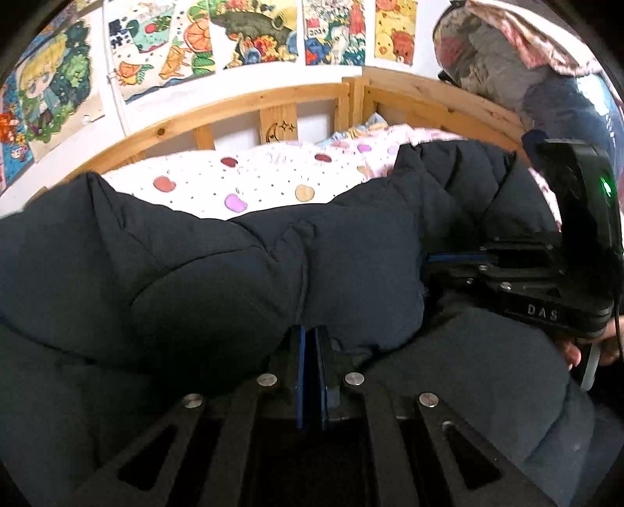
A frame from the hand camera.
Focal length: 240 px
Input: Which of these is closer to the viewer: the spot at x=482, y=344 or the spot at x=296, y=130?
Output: the spot at x=482, y=344
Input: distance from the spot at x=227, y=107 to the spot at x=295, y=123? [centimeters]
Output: 21.3 cm
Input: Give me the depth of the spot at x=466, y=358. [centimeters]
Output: 8.4 cm
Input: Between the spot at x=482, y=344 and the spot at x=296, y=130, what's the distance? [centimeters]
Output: 72.8 cm
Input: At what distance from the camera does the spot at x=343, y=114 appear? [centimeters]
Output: 67.1 cm
